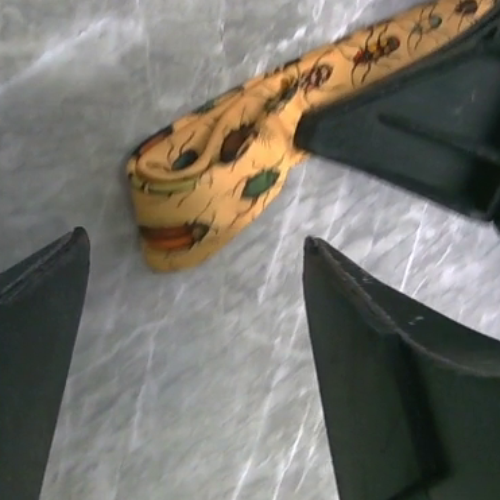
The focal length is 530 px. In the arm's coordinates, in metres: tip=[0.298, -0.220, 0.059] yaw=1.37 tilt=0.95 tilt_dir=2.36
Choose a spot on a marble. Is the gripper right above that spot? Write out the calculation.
Marble: pixel (3, 18)
Spot straight below the gripper: (141, 227)
Gap right in the picture ≈ -0.038 m
Gap up in the picture ≈ 0.065 m
Picture right, in the arm's axes = (cos(yaw), sin(yaw)) = (cos(1.37), sin(1.37)) = (0.199, 0.980)
Picture up, in the arm's axes = (-sin(yaw), cos(yaw)) = (-0.980, 0.199)
Move = gap right × picture right + gap up × picture up = -0.038 × (0.199, 0.980) + 0.065 × (-0.980, 0.199) = (-0.071, -0.024) m
Target = tip + move = (0.298, -0.220) + (-0.071, -0.024) = (0.227, -0.244) m
Length of the move = √((-0.071)² + (-0.024)²) = 0.075 m
Lined up (within 0.02 m)? 0.075 ≥ 0.02, so no
